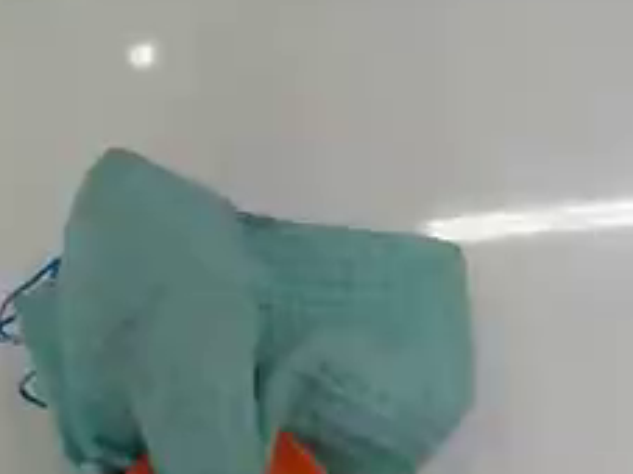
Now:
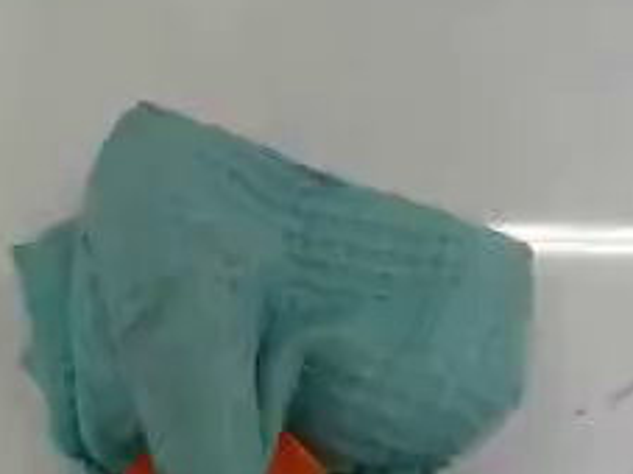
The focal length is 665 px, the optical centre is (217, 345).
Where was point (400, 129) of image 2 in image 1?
[170, 97]
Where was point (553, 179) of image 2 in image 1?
[307, 124]
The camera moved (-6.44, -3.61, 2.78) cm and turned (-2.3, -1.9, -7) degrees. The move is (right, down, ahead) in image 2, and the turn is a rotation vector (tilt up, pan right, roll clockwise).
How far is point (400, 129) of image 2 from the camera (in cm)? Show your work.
In image 1: (170, 97)
Lens distortion: small
Corrected for the turn = (170, 97) rotated by (2.3, 1.9, 7) degrees = (224, 64)
Parallax in x = 224 - 400 = -176 px
Pixels from centre = 224 - 217 = 7 px
Depth = (focal length * move right - pixels from centre * move ahead) / parallax = (665 * (-6.44) - 7 * 2.78) / (-176) = (-4282.6 - 19.46) / (-176) = -4302.06 / (-176) = 24.4 cm
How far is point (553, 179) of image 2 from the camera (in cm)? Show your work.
In image 1: (307, 124)
Lens distortion: small
Corrected for the turn = (307, 124) rotated by (2.3, 1.9, 7) degrees = (359, 107)
Parallax in x = 359 - 553 = -194 px
Pixels from centre = 359 - 217 = 142 px
Depth = (focal length * move right - pixels from centre * move ahead) / parallax = (665 * (-6.44) - 142 * 2.78) / (-194) = (-4282.6 - 394.76) / (-194) = -4677.36 / (-194) = 24.1 cm
